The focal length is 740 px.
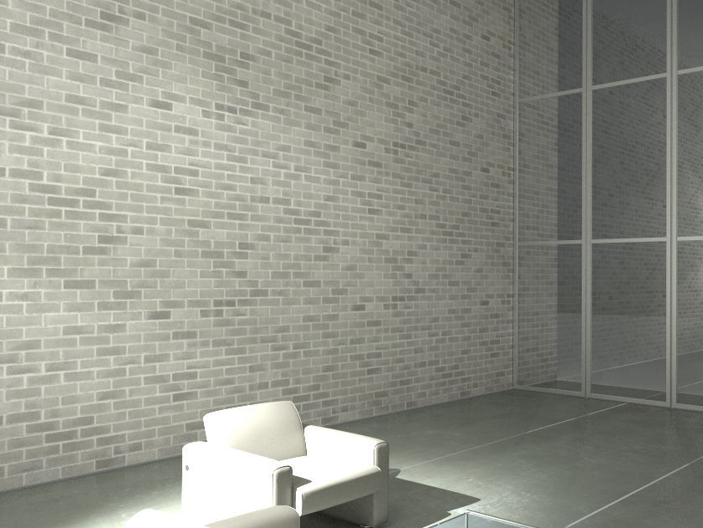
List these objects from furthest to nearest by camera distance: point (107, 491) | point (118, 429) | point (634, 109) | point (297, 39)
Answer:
point (634, 109) > point (297, 39) > point (118, 429) > point (107, 491)

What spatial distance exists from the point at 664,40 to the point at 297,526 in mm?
7947

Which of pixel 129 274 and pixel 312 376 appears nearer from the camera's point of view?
pixel 129 274

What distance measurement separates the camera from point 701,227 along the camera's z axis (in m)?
8.53

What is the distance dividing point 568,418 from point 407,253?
2.56 metres

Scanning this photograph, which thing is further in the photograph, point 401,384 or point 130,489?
point 401,384

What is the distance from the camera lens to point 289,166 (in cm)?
726

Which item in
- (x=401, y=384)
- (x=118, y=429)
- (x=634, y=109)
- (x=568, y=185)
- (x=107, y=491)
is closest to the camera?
(x=107, y=491)

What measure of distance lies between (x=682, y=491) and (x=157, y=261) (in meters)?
4.42

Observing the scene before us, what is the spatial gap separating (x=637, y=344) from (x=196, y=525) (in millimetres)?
7726

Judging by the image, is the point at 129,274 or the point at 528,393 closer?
the point at 129,274

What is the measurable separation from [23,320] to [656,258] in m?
7.00

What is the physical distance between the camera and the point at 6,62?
532 cm

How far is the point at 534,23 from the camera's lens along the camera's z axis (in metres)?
10.1

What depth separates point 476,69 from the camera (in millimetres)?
9633

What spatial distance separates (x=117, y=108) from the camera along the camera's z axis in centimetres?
594

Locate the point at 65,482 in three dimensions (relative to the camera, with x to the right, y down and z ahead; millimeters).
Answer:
(-2115, 1616, 5525)

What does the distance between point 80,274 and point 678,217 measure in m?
6.69

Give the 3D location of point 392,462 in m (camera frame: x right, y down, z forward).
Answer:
(0.34, 1.64, 6.13)

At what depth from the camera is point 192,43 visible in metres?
6.46

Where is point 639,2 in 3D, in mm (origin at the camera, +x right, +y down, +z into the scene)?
(3549, -3219, 9096)

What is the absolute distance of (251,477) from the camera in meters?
3.95

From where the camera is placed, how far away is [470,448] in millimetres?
6639
